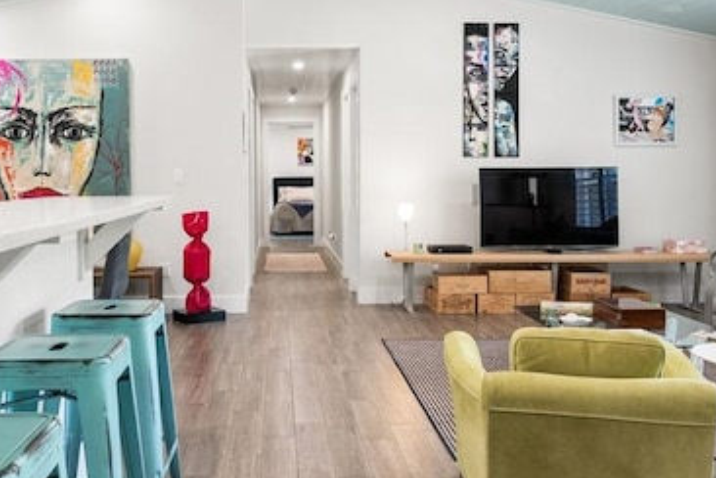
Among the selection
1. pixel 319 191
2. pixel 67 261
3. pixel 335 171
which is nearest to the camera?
pixel 67 261

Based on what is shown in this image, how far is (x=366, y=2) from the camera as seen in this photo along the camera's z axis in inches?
240

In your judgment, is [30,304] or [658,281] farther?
[658,281]

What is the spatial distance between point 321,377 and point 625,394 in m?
2.22

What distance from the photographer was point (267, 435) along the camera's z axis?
10.2 ft

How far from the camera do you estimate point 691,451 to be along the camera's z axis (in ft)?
6.87

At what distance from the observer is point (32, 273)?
2155mm

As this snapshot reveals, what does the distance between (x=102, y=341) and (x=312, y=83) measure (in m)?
7.52

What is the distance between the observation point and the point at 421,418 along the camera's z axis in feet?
11.2

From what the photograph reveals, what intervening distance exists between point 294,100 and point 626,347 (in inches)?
354

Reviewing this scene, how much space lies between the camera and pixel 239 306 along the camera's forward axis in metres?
5.74

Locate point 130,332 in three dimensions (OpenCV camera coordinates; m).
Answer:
(-0.68, 0.28, 1.97)

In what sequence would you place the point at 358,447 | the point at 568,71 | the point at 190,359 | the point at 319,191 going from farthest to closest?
the point at 319,191, the point at 568,71, the point at 190,359, the point at 358,447

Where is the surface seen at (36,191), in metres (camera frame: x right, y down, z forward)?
(-2.73, -0.40, 5.39)

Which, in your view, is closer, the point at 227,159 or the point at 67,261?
the point at 67,261

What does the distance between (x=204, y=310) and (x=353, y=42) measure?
279 cm

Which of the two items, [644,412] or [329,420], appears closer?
[644,412]

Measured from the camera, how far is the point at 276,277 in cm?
781

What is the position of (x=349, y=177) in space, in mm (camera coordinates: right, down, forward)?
(-113, -676, 7227)

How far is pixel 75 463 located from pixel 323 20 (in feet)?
15.9

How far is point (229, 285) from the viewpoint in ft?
18.9

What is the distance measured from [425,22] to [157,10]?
2459 millimetres

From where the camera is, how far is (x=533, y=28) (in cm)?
637
